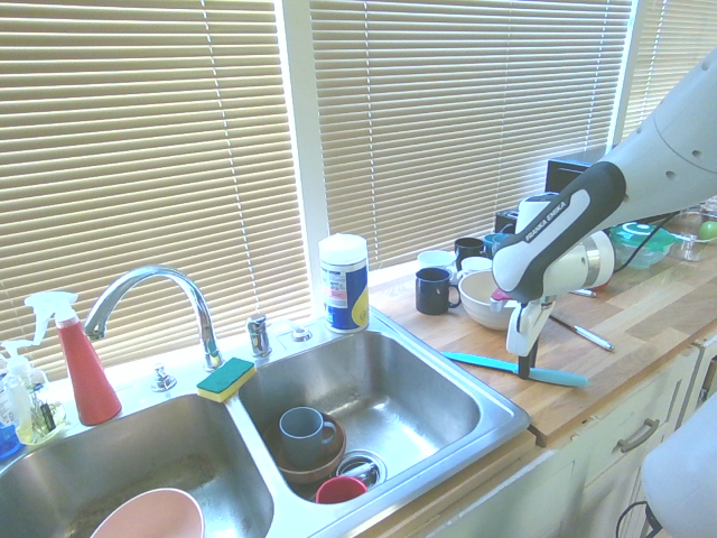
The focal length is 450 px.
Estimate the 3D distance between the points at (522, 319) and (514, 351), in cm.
5.7
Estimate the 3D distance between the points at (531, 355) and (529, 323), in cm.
12.4
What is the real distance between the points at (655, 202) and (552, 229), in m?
0.114
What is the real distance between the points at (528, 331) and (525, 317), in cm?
2.2
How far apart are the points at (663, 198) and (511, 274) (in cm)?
20.9
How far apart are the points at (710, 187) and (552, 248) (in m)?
0.168
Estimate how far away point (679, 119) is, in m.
0.428
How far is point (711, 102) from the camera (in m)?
0.399
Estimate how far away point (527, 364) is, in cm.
83.5
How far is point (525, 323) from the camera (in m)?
0.731
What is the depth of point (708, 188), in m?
0.453
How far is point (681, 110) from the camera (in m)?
0.425
